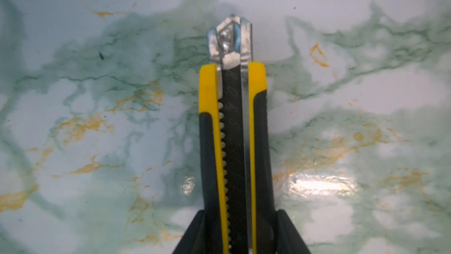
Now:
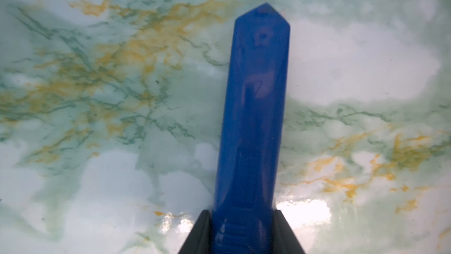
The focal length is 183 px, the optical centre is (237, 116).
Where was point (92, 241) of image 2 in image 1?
out of view
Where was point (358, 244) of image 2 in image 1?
out of view
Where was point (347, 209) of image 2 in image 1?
out of view
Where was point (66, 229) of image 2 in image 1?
out of view
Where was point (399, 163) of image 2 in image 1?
out of view
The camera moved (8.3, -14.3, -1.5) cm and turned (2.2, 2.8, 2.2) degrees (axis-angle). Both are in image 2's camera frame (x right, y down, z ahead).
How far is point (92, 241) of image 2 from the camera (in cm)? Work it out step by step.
Same point in image 1: out of view, so can't triangulate
Depth by eye ≈ 9.6 cm
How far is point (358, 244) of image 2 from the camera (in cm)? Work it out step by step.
Same point in image 1: out of view, so can't triangulate
Depth by eye ≈ 10.3 cm
